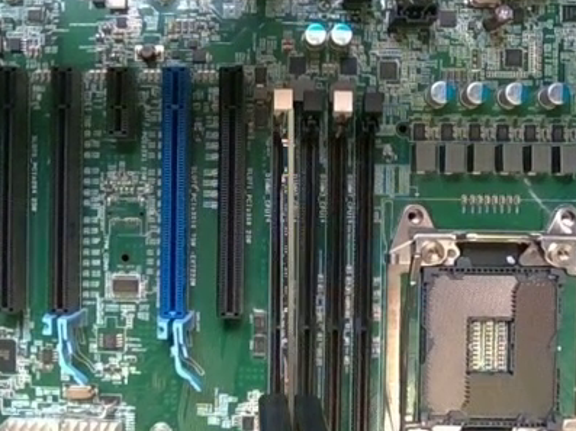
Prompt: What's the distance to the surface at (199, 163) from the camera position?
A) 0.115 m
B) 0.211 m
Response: B

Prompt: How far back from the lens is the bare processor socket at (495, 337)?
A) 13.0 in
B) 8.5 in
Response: B

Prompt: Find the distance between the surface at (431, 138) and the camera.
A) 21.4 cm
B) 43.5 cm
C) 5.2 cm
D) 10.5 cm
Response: A

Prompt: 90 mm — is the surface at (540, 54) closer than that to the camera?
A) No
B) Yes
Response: A

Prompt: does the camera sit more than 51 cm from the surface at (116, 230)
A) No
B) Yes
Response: A

